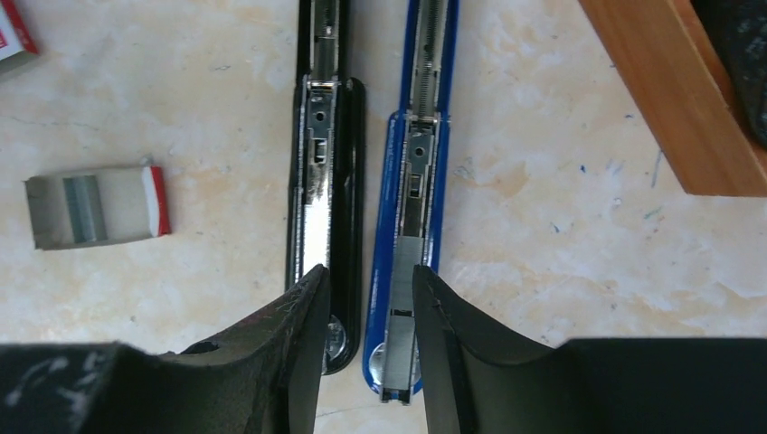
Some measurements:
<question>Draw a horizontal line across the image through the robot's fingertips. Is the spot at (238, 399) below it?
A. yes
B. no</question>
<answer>A.</answer>
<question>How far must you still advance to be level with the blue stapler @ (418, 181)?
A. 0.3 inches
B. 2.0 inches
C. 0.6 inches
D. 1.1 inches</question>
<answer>B.</answer>
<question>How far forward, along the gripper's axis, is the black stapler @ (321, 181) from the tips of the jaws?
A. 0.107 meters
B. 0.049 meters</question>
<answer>B.</answer>
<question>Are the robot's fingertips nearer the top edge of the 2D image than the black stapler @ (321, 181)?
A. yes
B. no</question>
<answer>B.</answer>
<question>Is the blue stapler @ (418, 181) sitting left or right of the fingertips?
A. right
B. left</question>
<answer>A.</answer>
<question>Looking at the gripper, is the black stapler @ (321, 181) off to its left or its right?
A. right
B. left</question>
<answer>B.</answer>
